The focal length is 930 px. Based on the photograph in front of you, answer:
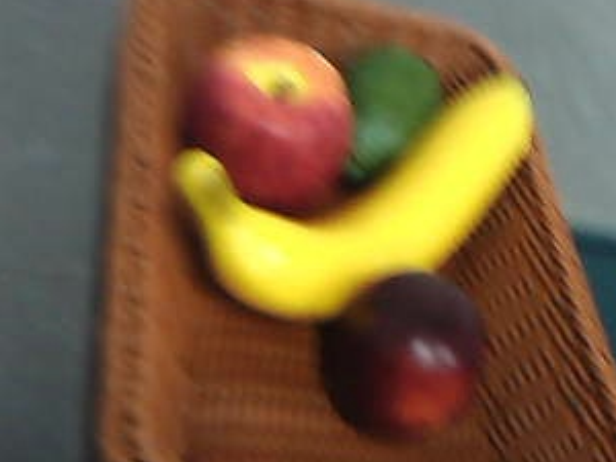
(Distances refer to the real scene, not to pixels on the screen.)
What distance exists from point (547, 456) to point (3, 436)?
0.201 metres

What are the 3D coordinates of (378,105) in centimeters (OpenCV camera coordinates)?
(3.2, -5.7, 42.7)

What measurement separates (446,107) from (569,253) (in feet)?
0.316

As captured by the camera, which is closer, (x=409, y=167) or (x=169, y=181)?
(x=169, y=181)

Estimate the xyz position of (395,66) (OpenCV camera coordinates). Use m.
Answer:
(0.041, -0.076, 0.440)

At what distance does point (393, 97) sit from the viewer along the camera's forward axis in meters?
0.431

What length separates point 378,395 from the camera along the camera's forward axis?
0.337 metres

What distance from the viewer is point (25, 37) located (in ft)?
1.556

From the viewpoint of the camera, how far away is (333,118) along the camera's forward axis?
0.389m

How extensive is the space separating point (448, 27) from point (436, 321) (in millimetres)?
202

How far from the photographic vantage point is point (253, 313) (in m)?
0.396

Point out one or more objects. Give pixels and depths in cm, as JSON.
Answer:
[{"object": "red apple", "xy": [270, 122], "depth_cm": 37.6}, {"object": "green fruit", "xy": [391, 105], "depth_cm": 42.9}, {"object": "wicker basket", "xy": [157, 426], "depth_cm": 29.6}, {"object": "banana", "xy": [364, 210], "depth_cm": 39.5}, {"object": "plum", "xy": [405, 352], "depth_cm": 33.2}]

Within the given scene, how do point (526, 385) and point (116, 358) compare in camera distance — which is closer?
point (116, 358)

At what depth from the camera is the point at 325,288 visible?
36.6 cm

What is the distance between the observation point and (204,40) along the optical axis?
0.457 m

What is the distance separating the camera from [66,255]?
0.395m

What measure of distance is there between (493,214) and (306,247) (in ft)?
0.398

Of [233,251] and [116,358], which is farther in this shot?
[233,251]
